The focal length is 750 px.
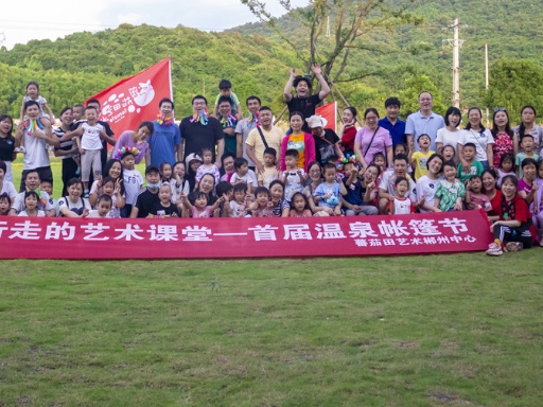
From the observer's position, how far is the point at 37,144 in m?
9.45

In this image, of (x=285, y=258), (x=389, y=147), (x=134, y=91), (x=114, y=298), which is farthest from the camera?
(x=134, y=91)

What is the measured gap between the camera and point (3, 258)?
8.09 meters

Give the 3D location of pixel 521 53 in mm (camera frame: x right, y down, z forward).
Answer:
(20043, -12089, 61247)

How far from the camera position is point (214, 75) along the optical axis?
170ft

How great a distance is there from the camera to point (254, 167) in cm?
1002

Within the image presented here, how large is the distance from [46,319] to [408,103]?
103 ft

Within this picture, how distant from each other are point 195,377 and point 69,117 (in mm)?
6159

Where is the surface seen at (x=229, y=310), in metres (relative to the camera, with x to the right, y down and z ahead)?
(-0.34, 0.86, 6.16)

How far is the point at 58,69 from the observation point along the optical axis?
57935mm

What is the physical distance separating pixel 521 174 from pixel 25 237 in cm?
600

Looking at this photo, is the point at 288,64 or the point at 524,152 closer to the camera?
the point at 524,152

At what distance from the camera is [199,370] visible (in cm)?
474

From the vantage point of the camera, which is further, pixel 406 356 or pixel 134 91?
pixel 134 91

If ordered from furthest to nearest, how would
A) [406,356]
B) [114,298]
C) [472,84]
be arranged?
[472,84] → [114,298] → [406,356]

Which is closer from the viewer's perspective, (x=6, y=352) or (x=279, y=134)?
(x=6, y=352)

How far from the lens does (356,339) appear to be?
17.6ft

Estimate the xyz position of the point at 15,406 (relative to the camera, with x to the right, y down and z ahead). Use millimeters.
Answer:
(-1414, 1121, 4157)

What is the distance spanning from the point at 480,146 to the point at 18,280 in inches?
227

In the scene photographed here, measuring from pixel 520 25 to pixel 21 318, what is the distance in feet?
250

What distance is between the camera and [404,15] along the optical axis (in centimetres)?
2251

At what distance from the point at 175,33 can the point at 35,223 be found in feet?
187

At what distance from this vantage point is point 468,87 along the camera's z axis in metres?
50.6
